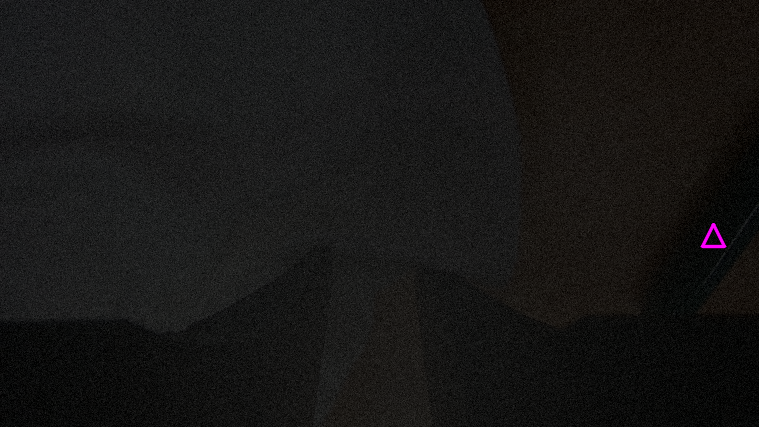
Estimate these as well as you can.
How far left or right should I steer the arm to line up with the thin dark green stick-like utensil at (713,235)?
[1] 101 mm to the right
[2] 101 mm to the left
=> 1
